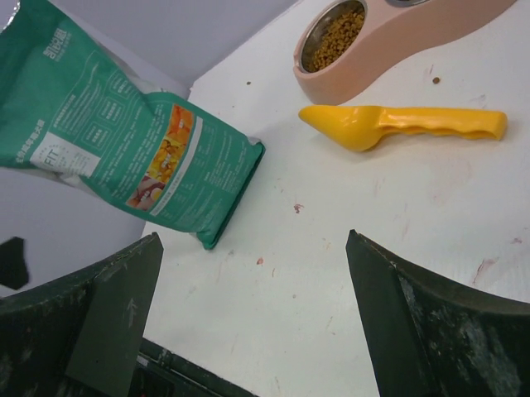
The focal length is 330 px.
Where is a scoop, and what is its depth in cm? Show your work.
Location: (356, 127)
Edges: (314, 127), (504, 130)
Size in the image = √((504 − 314)² + (130 − 127)²) = 190 px
Physical size ≈ 20.0 cm
Distance = focal length × physical size ÷ size in the image = 330 × 20.0 ÷ 190 = 34.7 cm
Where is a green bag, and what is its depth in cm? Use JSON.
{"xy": [161, 159], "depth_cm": 44.5}
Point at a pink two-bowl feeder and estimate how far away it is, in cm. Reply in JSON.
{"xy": [400, 28], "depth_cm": 37.7}
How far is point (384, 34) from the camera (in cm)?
38.8
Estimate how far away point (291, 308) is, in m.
0.389
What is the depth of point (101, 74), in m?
0.422
